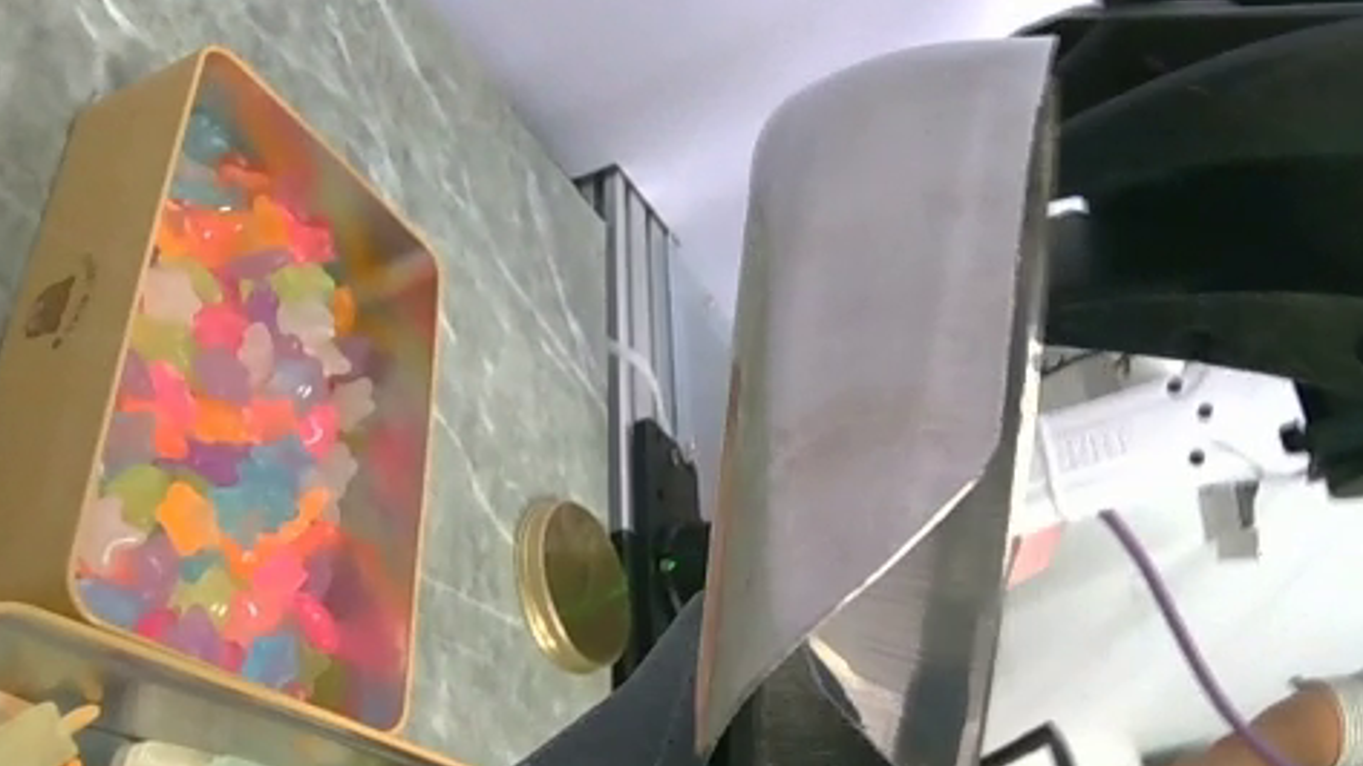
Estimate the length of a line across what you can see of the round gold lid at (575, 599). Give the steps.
True span ≈ 8.2 cm
Endpoints: (554, 500), (591, 668)
Span in pixels = sqrt((591 - 554)^2 + (668 - 500)^2) = 172 px
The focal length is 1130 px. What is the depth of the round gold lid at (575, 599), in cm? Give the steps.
Depth = focal length * true span / span in pixels = 1130 * 8.2 / 172 = 53.9 cm
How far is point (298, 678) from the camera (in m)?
0.343
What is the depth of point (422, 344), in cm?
42.1
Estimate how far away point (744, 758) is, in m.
0.089
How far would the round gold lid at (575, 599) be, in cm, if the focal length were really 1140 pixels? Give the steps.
Depth = focal length * true span / span in pixels = 1140 * 8.2 / 172 = 54.3 cm
